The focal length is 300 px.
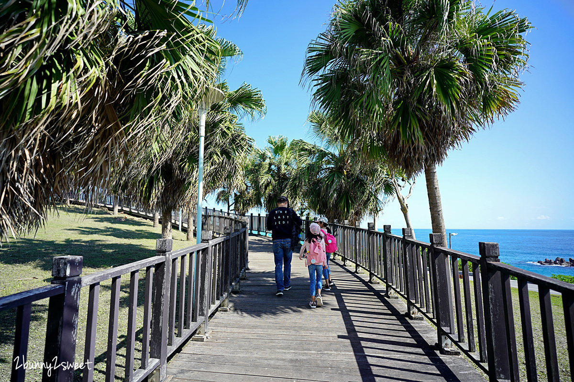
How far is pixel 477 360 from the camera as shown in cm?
266

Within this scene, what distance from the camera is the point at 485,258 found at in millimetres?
2459

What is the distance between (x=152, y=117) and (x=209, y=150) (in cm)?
574

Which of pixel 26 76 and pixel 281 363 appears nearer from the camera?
pixel 26 76

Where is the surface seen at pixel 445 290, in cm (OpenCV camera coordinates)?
(175, 110, 334)

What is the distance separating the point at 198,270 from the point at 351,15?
216 inches

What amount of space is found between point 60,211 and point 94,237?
31.5 feet

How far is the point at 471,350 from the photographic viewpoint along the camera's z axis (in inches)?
110

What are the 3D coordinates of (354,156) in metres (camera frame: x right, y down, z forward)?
(1.81, -0.93, 8.16)

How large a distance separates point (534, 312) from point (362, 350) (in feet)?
21.3

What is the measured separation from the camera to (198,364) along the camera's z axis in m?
3.15

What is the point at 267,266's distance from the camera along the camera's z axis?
9273 millimetres

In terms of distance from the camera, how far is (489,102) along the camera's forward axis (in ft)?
19.2

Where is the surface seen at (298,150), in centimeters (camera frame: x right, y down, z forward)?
(50, -176, 1302)

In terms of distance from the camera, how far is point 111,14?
2496 mm

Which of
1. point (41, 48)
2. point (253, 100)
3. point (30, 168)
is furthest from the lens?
point (253, 100)

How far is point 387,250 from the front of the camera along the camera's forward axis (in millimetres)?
5418

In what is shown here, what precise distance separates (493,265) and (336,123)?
4.87m

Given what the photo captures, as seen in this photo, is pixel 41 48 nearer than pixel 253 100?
Yes

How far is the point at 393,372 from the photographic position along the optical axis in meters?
2.96

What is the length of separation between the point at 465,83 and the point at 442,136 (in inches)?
39.8

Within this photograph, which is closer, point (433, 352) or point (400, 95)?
point (433, 352)

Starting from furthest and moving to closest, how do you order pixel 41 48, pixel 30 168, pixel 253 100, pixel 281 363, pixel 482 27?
pixel 253 100 → pixel 482 27 → pixel 281 363 → pixel 30 168 → pixel 41 48
